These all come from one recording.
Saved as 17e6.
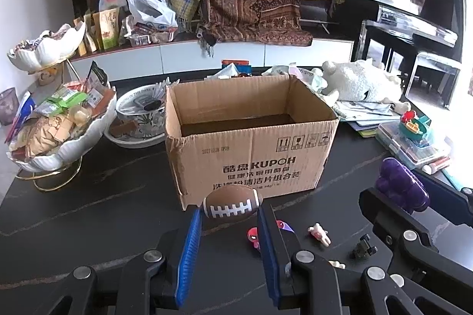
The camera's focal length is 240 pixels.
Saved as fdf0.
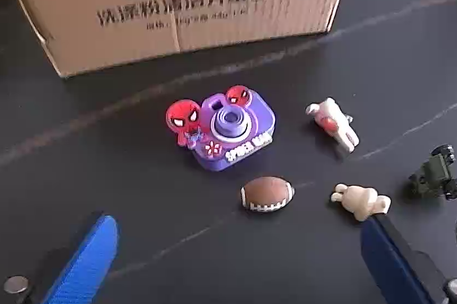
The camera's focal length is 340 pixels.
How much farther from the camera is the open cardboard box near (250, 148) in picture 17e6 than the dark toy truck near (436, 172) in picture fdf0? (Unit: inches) 5.0 inches.
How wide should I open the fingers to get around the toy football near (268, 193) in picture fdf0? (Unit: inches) Roughly 0.8 inches.
